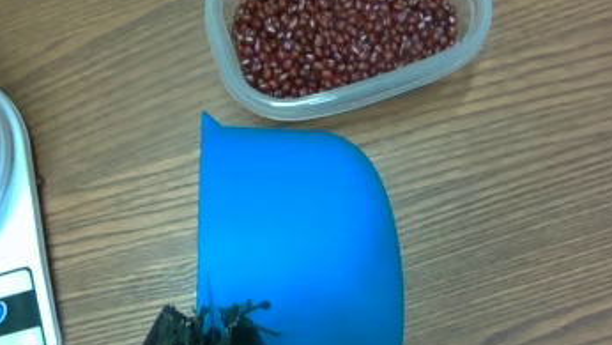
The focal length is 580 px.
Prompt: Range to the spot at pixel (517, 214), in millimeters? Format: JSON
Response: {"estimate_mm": 383}

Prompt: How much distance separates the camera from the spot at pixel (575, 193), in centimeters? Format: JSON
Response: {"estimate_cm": 38.5}

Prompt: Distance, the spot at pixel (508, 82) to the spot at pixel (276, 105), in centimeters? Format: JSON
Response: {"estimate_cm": 17.0}

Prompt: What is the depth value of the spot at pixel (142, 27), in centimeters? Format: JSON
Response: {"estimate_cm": 41.5}

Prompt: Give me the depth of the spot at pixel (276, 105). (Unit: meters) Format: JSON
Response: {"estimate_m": 0.324}

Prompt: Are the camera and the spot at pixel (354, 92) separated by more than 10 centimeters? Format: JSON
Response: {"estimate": true}

